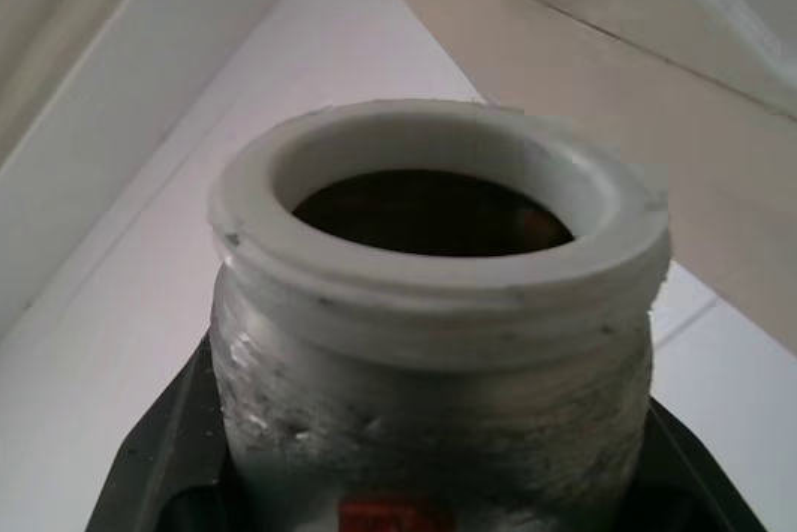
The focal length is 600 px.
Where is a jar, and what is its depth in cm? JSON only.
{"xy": [487, 417], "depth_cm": 5.3}
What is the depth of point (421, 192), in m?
0.067
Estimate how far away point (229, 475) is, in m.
0.061
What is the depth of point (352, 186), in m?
0.066
